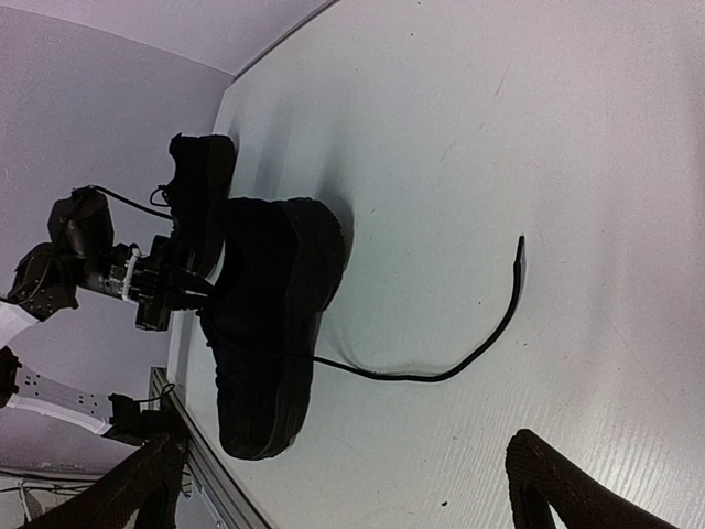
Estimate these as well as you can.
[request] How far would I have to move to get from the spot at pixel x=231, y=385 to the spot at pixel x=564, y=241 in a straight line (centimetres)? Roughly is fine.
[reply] Approximately 30 cm.
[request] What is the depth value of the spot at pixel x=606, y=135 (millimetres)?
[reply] 176 mm.
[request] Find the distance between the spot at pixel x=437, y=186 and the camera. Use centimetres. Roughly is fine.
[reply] About 28 cm from the camera.
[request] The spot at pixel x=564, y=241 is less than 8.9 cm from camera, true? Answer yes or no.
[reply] No.
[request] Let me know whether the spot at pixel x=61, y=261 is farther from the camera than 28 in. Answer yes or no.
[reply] No.
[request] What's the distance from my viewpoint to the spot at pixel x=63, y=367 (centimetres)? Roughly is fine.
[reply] About 68 cm.
